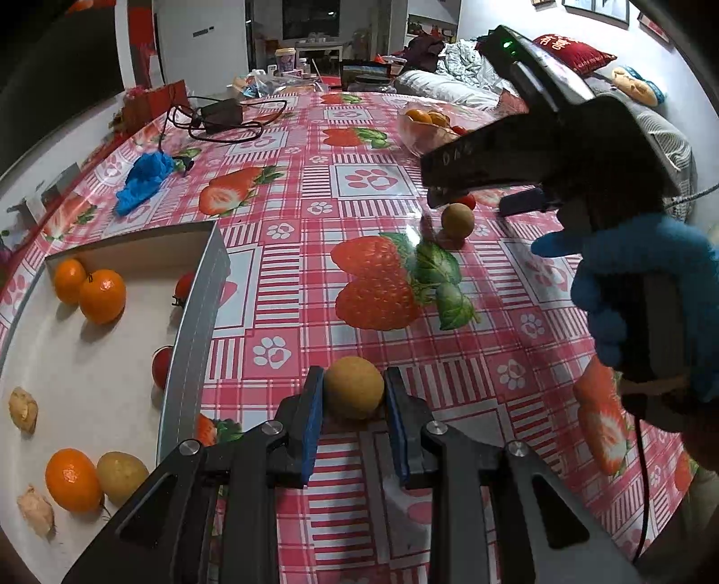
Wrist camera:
<question>Turning the photo upside down by spinning it 180 degrees, on which side would the white tray near [193, 315] appear, right or left?</question>
<answer>right</answer>
<question>Want the white tray near [193, 315] farther from the image centre? Push it from which side, right or left?</question>
<answer>right</answer>
